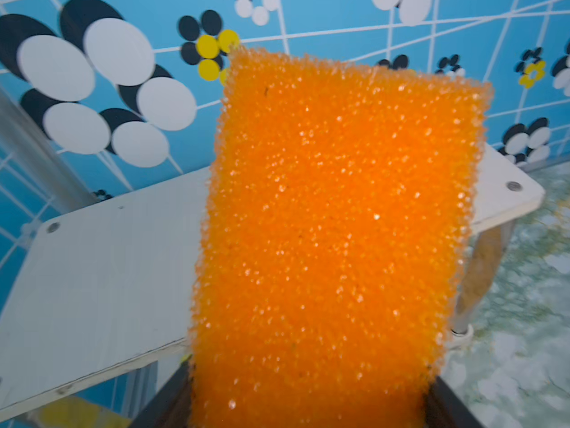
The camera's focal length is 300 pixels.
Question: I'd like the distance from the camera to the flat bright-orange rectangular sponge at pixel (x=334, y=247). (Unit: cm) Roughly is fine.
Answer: 7 centimetres.

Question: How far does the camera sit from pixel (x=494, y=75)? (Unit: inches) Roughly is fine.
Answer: 23 inches.

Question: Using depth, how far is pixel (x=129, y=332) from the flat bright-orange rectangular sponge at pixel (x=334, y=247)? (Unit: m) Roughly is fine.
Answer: 0.24 metres.

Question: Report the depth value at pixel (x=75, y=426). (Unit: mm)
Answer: 325 millimetres.

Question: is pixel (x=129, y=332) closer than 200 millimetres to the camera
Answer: No.

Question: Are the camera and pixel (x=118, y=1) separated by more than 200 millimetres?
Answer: Yes.

